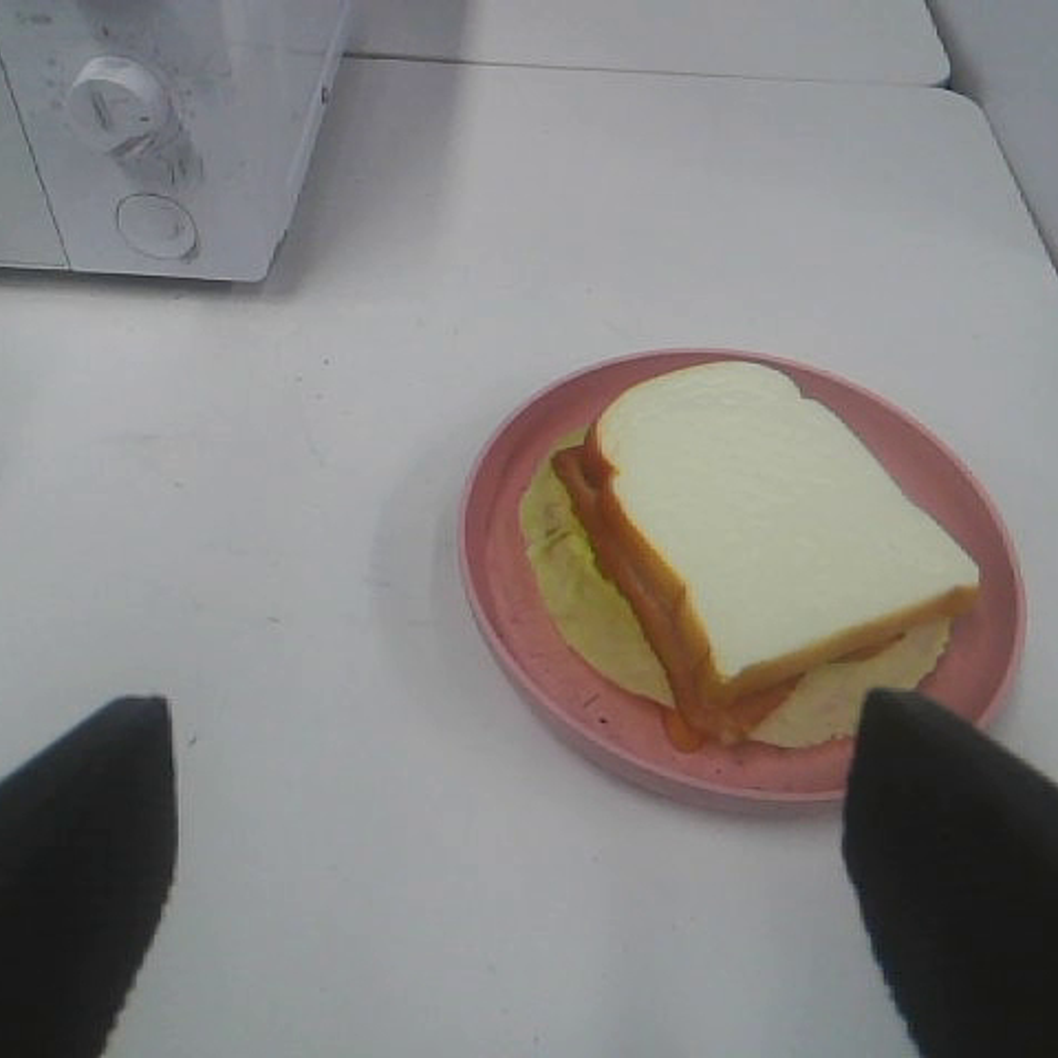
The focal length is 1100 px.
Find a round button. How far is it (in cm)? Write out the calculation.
Position in the image: (153, 221)
Endpoints: (117, 227), (195, 227)
Size in the image = 195 − 117 = 78 px
Actual size ≈ 3.5 cm
Distance = focal length × actual size ÷ size in the image = 1100 × 3.5 ÷ 78 = 49.4 cm
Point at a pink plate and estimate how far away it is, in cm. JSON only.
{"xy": [613, 726], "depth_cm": 37.8}
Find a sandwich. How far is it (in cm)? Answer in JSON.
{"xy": [770, 563], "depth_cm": 37.2}
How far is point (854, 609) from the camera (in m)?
0.36
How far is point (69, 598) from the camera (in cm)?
42.1
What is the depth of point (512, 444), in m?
0.45
